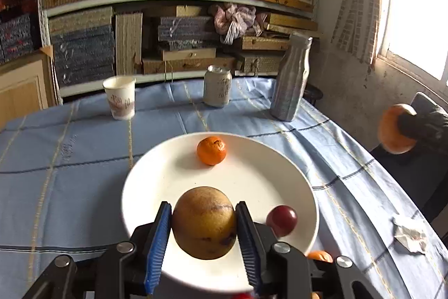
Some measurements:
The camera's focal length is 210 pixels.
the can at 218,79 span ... 9.6 cm
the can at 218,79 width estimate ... 6.2 cm
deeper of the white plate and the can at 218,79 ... the can
